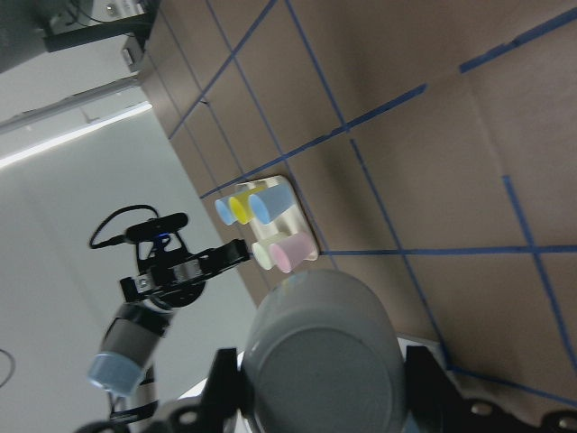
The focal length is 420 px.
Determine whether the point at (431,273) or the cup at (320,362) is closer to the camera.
the cup at (320,362)
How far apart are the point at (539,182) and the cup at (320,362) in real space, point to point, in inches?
about 17.5 inches
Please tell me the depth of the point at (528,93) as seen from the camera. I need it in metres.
about 0.441 metres
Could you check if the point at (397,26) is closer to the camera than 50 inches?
yes
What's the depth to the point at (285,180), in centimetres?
about 94.6 centimetres
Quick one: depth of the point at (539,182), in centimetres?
about 47.7 centimetres
